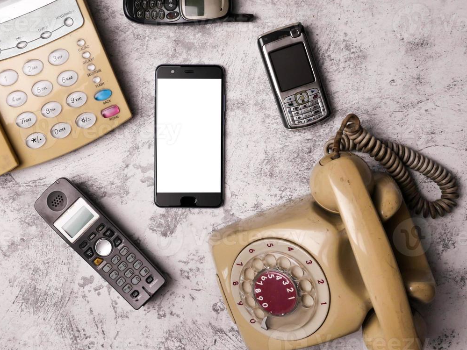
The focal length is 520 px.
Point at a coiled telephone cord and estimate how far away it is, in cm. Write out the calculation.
Position in the image: (398, 167)
Edges: (339, 128), (455, 203)
Apparent span = √((455 − 339)² + (203 − 128)²) = 138 px
True span ≈ 14.4 cm
Distance = focal length × true span / apparent span = 520 × 14.4 / 138 = 54.3 cm
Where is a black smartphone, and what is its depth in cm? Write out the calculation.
Position in the image: (189, 135)
Edges: (189, 205), (190, 66)
Apparent span = √((190 − 189)² + (205 − 66)²) = 139 px
True span ≈ 15.5 cm
Distance = focal length × true span / apparent span = 520 × 15.5 / 139 = 58.0 cm
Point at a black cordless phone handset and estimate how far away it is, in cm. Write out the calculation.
Position in the image: (99, 243)
Edges: (46, 190), (152, 295)
Apparent span = √((152 − 46)² + (295 − 190)²) = 149 px
True span ≈ 16.3 cm
Distance = focal length × true span / apparent span = 520 × 16.3 / 149 = 56.9 cm
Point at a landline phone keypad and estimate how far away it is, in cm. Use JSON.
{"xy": [54, 106], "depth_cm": 53.8}
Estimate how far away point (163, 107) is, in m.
0.572
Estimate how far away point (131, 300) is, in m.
0.567
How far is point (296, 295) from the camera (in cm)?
49.8
